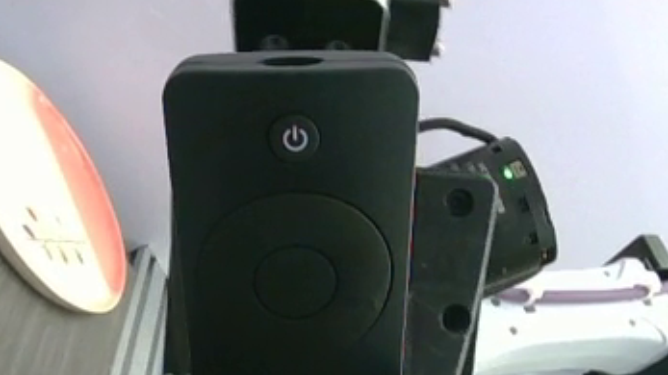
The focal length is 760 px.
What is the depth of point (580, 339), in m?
0.416
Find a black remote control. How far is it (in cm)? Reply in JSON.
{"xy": [289, 145], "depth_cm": 11.2}
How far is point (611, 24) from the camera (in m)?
0.685
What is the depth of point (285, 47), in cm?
20.9
